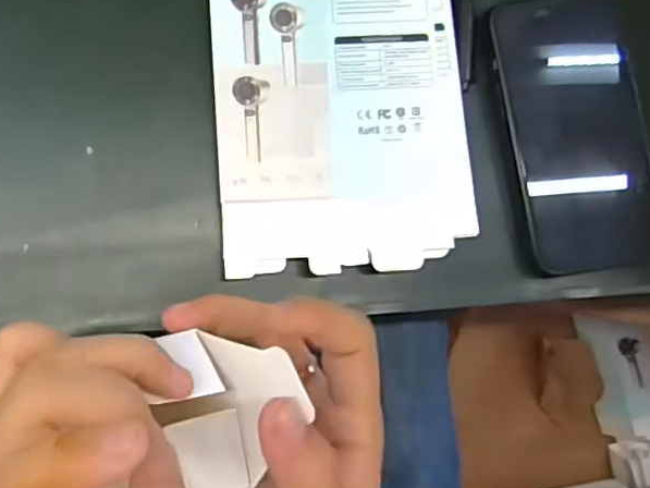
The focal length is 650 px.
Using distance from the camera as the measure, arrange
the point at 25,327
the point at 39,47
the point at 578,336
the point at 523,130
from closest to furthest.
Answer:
the point at 25,327
the point at 39,47
the point at 523,130
the point at 578,336

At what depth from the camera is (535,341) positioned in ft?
3.594

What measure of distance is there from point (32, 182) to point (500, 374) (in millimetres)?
946

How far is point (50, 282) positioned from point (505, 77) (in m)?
0.260

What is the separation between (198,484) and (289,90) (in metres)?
0.195

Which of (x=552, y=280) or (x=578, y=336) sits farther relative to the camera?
(x=578, y=336)

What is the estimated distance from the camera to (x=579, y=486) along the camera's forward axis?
116.2cm

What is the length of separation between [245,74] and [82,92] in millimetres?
86

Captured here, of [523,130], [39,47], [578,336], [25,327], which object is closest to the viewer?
[25,327]

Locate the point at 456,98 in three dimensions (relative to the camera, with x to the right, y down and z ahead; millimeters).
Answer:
(65, -77, 351)

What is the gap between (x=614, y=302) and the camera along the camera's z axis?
3.170ft

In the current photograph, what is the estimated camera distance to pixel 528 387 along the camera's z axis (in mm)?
1116

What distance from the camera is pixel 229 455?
0.722 ft

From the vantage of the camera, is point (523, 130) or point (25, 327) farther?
point (523, 130)

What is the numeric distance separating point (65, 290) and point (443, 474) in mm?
340

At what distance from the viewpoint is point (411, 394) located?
0.529m

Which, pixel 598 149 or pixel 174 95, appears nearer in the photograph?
pixel 174 95

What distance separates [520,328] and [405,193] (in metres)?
0.814

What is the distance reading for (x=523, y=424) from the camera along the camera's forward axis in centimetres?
113.3

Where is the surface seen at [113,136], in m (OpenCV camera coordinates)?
(-0.110, -0.056, 0.322)

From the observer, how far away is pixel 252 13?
32.7 cm

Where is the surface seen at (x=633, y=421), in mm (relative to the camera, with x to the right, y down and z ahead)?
(462, 268, 1136)

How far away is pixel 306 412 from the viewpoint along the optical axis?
207 millimetres
